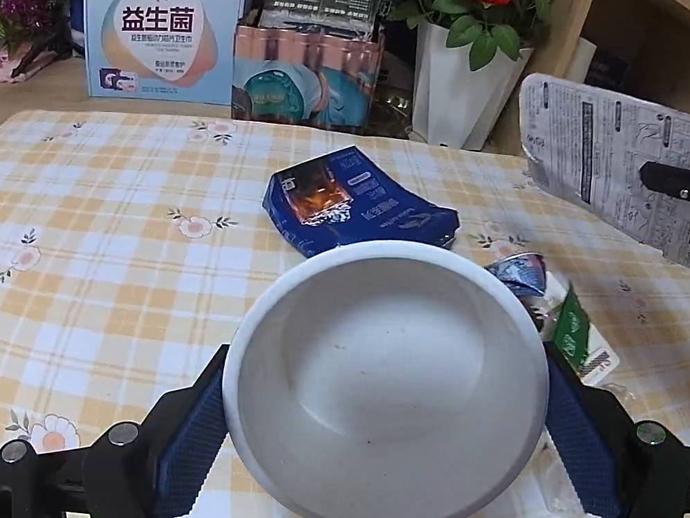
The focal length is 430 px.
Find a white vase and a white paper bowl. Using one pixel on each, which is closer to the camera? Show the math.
White vase: pixel (458, 104), depth ≈ 59.2 cm
White paper bowl: pixel (386, 379), depth ≈ 13.0 cm
Compare the depths: 13.0 < 59.2
Answer: white paper bowl
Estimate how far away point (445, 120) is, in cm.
61.6
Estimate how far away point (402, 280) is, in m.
0.117
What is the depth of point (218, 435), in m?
0.089
